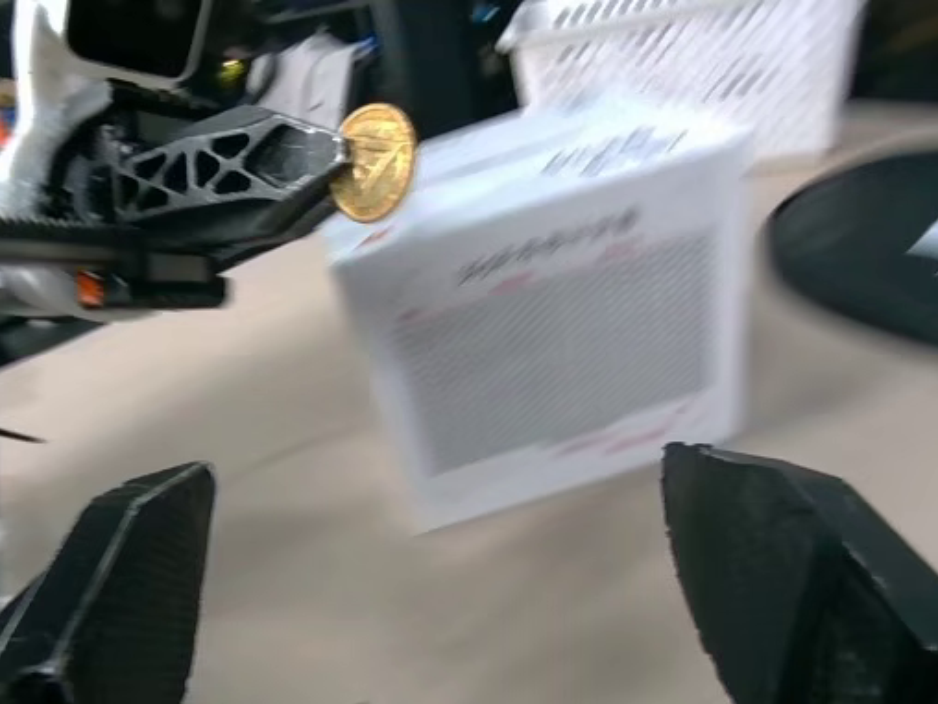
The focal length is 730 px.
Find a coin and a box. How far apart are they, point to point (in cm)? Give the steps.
Coin: pixel (377, 163), depth: about 16.0 cm
Box: pixel (553, 313), depth: about 31.2 cm
Difference in the image plane: about 7.8 cm
Depth difference = 31.2 - 16.0 = 15.2 cm
Total distance = sqrt(difference in the image plane^2 + depth difference^2) = sqrt(7.8^2 + 15.2^2) = 17.1 cm
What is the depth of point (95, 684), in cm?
6.6
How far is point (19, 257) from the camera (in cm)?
17.6
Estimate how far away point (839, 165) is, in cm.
52.0
